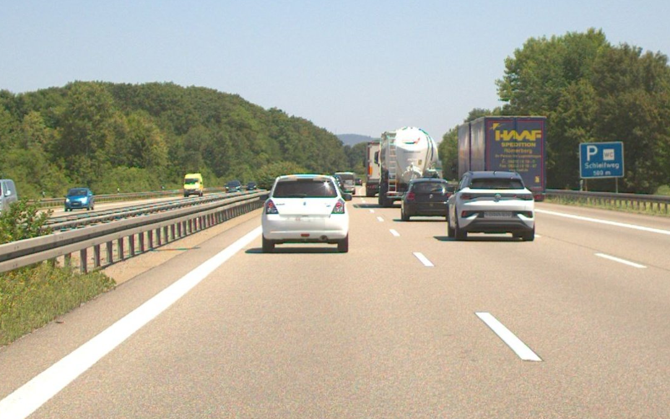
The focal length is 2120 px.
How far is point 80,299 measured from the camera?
2363cm

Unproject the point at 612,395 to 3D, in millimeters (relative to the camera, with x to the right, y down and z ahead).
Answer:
(1926, 1280, 14741)

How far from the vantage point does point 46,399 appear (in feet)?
46.9

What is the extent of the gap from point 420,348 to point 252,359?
5.95 feet

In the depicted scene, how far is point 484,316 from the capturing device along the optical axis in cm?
2280

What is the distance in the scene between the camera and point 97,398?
14488mm

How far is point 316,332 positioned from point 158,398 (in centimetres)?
585

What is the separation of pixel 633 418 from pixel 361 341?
629 cm

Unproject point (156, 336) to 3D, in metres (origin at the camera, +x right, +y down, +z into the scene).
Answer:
(-1.68, 1.18, 20.05)

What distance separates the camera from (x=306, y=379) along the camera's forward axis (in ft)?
51.6

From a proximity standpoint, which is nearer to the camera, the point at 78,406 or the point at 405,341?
the point at 78,406

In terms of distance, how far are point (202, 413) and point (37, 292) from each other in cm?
982

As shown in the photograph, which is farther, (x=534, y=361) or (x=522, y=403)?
(x=534, y=361)

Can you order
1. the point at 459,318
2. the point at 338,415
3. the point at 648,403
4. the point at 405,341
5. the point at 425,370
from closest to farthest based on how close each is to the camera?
the point at 338,415, the point at 648,403, the point at 425,370, the point at 405,341, the point at 459,318

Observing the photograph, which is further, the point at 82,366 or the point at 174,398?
the point at 82,366

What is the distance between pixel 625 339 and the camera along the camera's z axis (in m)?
19.7

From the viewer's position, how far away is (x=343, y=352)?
18286 millimetres

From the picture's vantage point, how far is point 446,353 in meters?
18.1

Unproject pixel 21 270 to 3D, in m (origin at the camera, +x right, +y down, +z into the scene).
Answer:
(-3.32, 0.64, 22.47)

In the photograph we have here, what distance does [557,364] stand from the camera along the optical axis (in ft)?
56.3

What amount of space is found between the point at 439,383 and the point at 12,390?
10.1ft

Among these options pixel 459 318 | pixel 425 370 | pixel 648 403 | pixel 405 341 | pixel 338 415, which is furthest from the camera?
pixel 459 318

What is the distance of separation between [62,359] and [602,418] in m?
5.63
